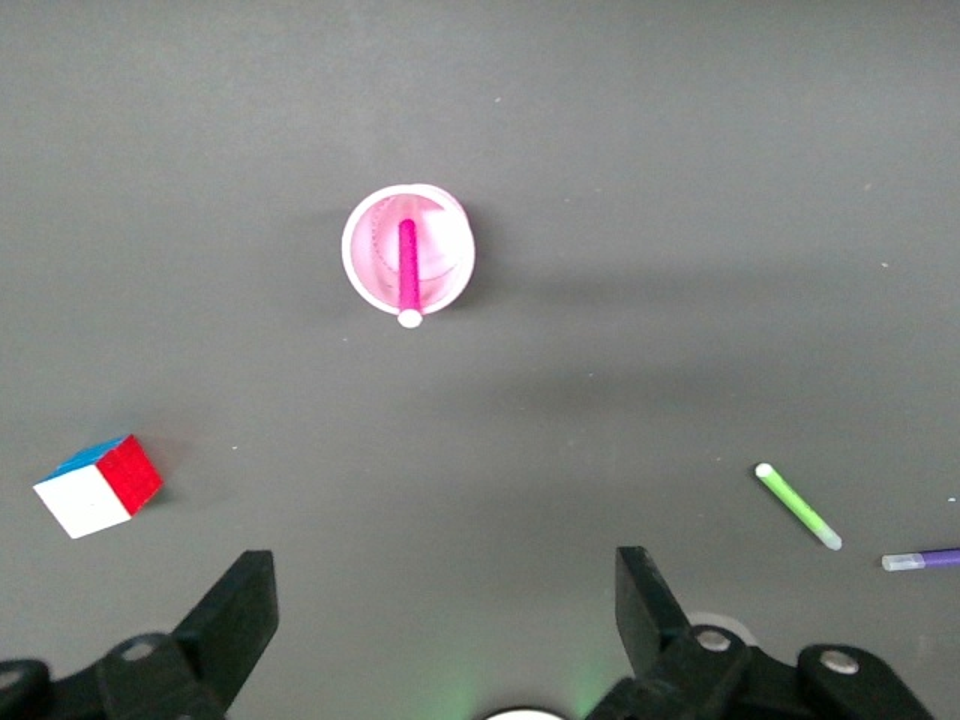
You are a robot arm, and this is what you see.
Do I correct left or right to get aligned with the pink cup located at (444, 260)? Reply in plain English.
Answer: Measured against the claw, the pink cup located at (444, 260) lies left.
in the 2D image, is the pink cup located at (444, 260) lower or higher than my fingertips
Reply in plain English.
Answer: In the 2D image, the pink cup located at (444, 260) appears higher than the fingertips.
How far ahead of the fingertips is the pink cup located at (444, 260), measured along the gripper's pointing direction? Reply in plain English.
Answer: Depth-wise, along the approach, the pink cup located at (444, 260) lies in front of the fingers by 342 mm.
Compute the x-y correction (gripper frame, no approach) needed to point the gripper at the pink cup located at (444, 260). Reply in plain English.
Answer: The alignment correction needed for the pink cup located at (444, 260) in the end effector's frame is 24 mm left and 123 mm up.
